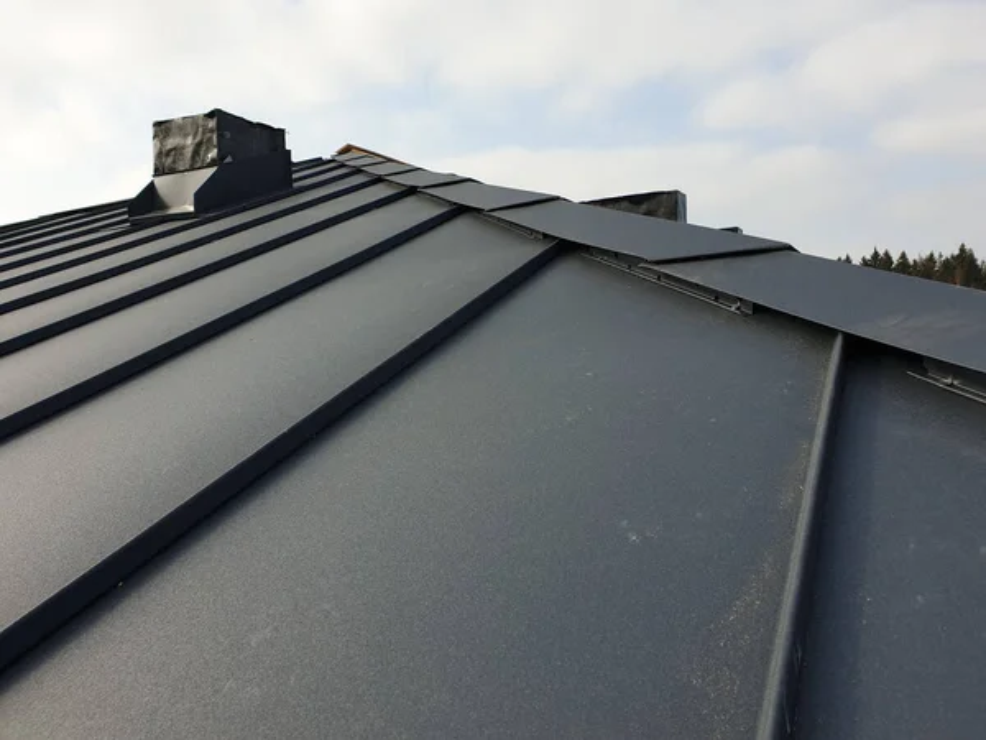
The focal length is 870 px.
The grey metal sheet at (633, 231) is at a depth of 171 cm.
The Euclidean distance from the metal bracket at (671, 280) to the grey metal sheet at (633, 231) measures 21 cm.
